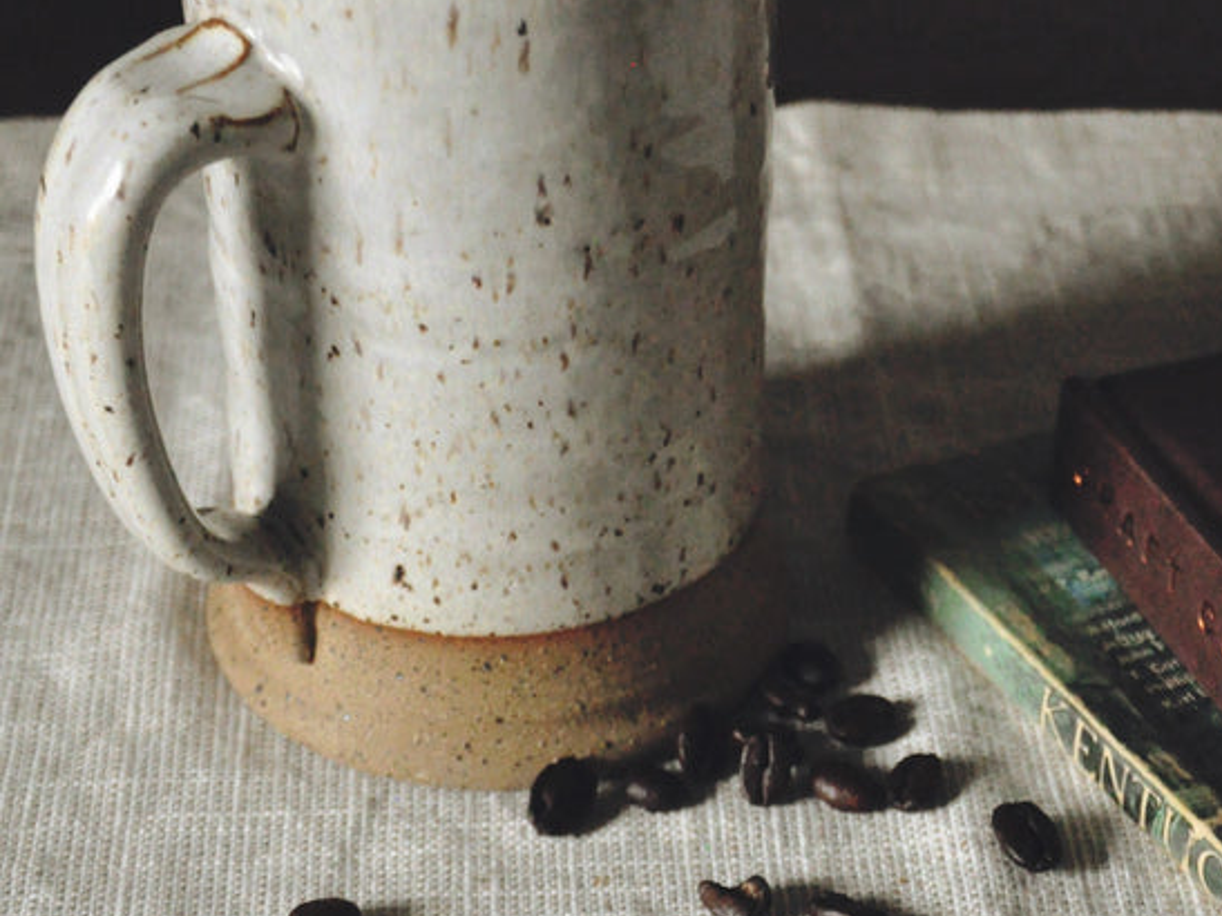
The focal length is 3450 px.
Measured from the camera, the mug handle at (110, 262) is 45.6 cm away.
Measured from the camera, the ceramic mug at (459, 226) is 46.1 cm away.
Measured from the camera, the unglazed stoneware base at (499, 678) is 49.9 cm away.
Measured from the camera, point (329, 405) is 48.2 cm away.
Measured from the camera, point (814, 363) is 61.6 cm away.
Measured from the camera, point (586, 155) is 45.9 cm away.
